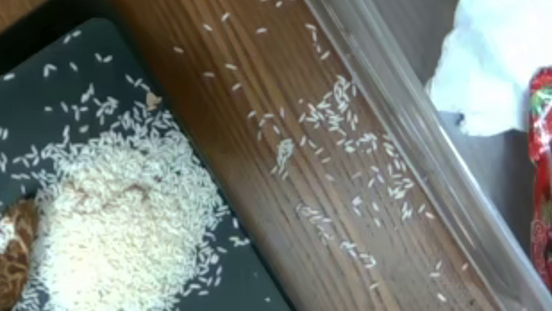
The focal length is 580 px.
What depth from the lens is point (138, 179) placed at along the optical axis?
13.68 inches

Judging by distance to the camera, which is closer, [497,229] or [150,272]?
[497,229]

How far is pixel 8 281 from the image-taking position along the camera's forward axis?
1.085ft

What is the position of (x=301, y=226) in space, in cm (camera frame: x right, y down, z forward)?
(1.4, 4.3, 35.8)

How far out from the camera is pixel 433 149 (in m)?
0.348

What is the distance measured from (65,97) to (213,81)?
0.092 m

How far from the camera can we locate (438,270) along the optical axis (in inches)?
14.31

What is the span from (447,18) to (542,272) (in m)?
0.148

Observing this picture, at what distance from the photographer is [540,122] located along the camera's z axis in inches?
12.83

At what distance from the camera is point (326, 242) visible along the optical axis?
0.359m

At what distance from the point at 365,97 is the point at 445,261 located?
0.110 m

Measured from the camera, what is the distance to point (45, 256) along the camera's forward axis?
13.76 inches

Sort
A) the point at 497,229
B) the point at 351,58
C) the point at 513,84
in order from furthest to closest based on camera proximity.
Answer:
the point at 351,58, the point at 513,84, the point at 497,229

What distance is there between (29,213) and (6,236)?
0.063ft

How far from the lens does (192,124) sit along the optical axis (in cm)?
34.9

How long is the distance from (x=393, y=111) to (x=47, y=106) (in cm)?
20.9

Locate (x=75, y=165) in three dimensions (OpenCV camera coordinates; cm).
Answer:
(-12.3, 0.6, 34.6)

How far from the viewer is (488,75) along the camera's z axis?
327 millimetres

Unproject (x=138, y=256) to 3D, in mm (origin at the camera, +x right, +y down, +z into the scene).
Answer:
(-85, 62, 351)

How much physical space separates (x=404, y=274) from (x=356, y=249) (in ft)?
0.107

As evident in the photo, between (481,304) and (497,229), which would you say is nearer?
(497,229)

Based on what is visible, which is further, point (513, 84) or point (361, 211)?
point (361, 211)

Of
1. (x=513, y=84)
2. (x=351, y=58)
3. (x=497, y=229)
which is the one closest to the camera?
(x=497, y=229)
